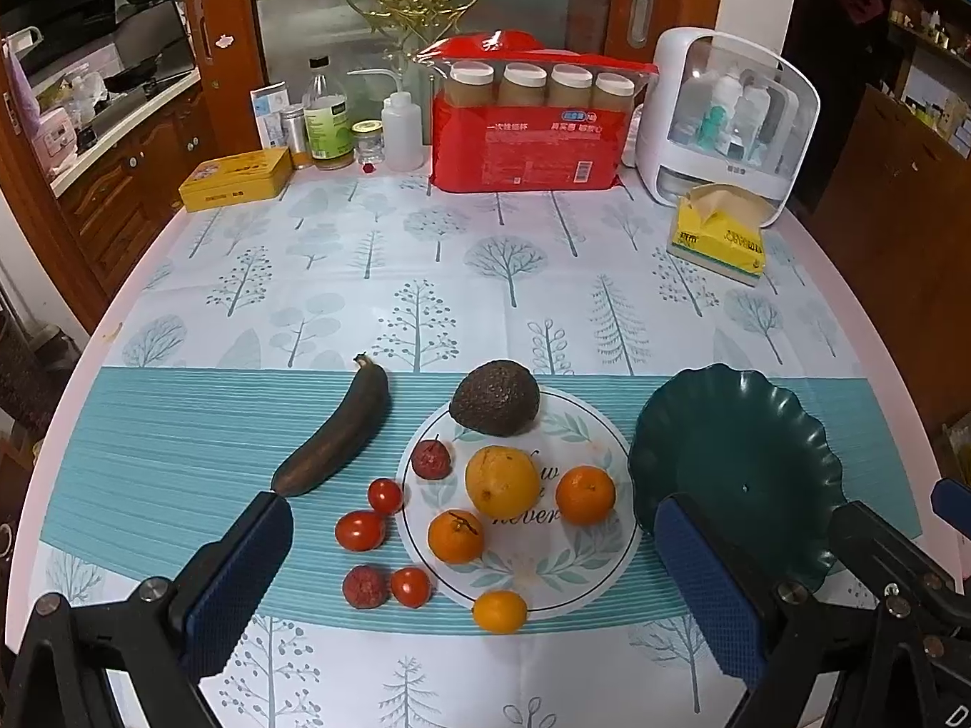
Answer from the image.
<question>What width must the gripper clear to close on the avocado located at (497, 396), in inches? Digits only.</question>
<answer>2.5</answer>
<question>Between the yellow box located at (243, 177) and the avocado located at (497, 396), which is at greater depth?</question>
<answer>yellow box</answer>
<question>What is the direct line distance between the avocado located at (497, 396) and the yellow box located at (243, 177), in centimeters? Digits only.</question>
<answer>54.2</answer>
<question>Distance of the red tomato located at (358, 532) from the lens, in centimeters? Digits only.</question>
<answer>28.7</answer>
